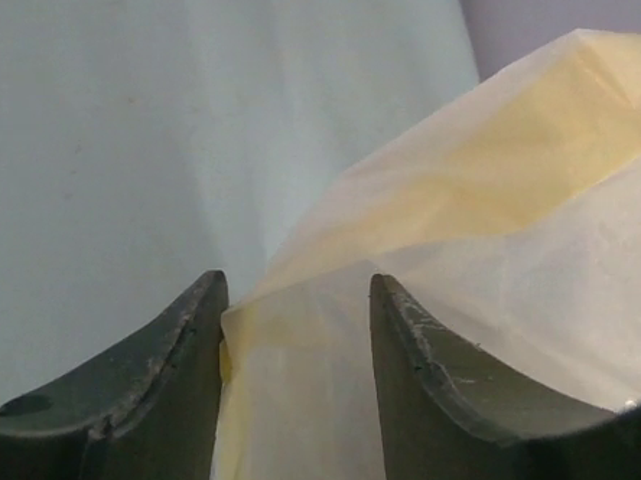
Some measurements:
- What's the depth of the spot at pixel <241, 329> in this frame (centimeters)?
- 14.6 cm
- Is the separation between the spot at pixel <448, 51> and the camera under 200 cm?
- Yes
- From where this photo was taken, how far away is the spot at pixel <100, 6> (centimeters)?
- 41.0 cm
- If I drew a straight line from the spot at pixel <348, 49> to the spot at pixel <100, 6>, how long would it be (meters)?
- 0.286 m
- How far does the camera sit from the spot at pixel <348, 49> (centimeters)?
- 63.0 cm
